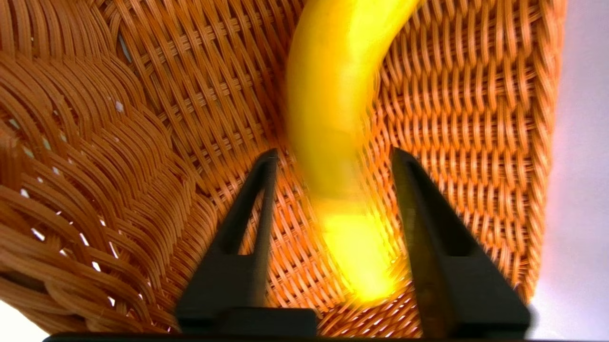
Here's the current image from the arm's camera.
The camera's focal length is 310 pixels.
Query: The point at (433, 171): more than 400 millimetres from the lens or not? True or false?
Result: false
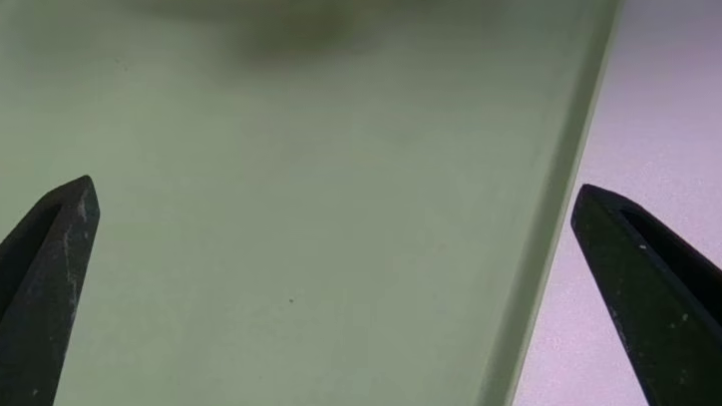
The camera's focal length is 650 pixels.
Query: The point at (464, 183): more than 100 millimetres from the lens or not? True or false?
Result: true
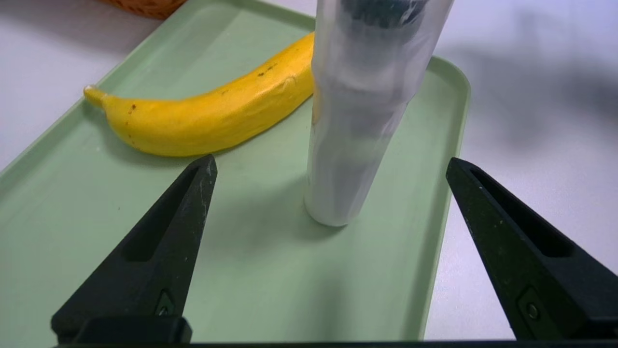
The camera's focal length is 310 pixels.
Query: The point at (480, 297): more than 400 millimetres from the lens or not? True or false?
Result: false
